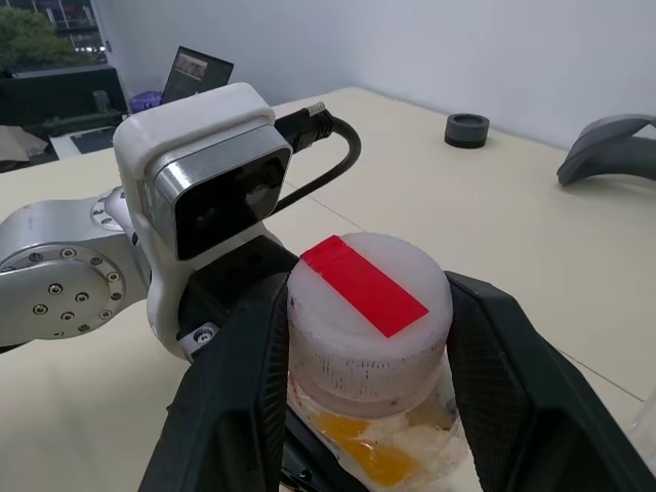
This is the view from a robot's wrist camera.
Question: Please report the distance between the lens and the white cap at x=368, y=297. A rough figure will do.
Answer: 0.08 m

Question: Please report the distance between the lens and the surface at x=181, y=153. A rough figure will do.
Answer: 0.11 m

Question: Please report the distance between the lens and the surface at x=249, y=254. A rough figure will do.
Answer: 0.16 m

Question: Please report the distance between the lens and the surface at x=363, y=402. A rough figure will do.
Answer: 0.09 m

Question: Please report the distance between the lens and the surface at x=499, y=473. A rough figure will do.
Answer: 0.07 m

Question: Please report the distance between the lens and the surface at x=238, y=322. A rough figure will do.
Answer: 0.07 m

